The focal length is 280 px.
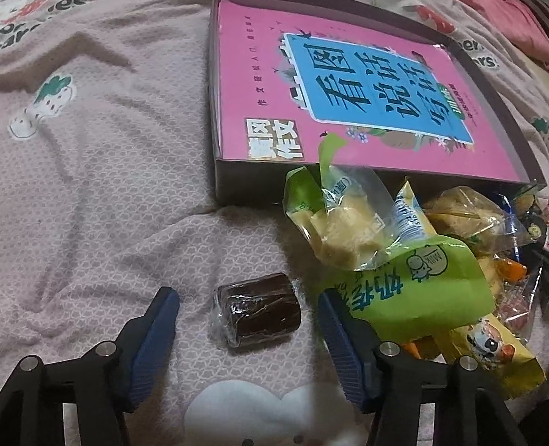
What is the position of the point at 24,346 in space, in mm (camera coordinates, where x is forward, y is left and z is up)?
(88, 121, -62)

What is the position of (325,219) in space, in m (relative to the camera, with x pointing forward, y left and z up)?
(0.106, -0.019, 0.001)

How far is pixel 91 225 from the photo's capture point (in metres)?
0.111

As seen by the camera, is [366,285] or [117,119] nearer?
[366,285]

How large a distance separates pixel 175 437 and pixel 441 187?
181mm

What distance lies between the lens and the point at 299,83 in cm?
18.2

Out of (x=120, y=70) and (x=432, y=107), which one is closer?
(x=120, y=70)

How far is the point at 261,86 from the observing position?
17.3 centimetres

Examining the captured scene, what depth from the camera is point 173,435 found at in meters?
0.087

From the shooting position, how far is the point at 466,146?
7.87 inches

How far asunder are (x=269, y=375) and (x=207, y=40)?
0.751 ft

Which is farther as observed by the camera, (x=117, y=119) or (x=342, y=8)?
(x=342, y=8)

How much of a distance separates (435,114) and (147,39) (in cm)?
25.1

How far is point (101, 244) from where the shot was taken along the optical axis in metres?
0.109

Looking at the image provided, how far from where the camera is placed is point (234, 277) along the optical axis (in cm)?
12.0

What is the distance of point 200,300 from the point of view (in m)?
0.111

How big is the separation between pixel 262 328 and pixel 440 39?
387 mm

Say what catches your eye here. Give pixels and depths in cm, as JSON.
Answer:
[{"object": "pink blanket", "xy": [51, 180], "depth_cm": 11.6}, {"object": "green milk-stick bag", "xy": [408, 277], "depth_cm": 9.9}, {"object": "dark brown wrapped snack", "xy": [257, 314], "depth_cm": 10.2}]
